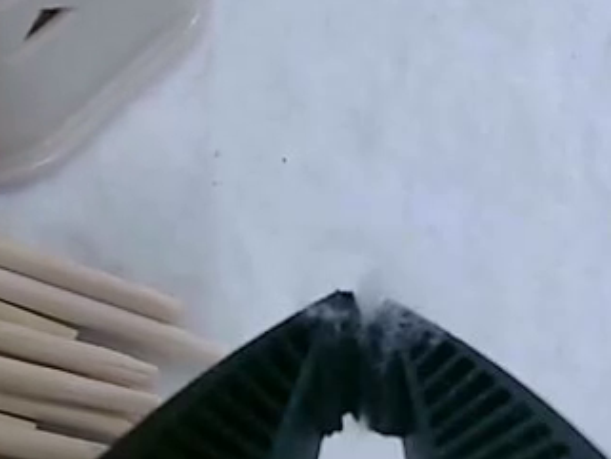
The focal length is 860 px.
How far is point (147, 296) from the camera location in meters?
0.181

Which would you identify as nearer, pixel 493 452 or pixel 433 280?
pixel 493 452

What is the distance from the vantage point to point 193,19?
0.204 meters

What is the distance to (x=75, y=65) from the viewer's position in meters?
0.169

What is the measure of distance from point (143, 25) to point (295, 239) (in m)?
0.054

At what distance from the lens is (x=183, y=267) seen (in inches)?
7.35

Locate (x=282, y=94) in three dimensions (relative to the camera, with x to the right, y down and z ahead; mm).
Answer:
(-5, -32, 202)

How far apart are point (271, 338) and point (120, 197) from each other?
7.5 centimetres

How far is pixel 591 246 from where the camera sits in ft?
0.656

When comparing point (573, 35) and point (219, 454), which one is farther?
point (573, 35)

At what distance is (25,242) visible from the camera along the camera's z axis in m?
0.185

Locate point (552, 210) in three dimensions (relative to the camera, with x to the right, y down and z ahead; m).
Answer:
(0.060, -0.005, 0.202)

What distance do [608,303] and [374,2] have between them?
9.4 centimetres

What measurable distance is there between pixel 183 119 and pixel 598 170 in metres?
0.101

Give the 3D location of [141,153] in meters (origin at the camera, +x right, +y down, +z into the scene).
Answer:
(-0.035, -0.017, 0.194)

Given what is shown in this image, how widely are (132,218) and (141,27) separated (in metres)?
0.040

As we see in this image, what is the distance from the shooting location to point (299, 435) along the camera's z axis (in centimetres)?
11.3

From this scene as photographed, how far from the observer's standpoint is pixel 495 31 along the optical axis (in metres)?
0.216

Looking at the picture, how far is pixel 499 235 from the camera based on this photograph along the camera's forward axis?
0.649 feet

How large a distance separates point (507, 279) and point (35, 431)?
0.338 ft
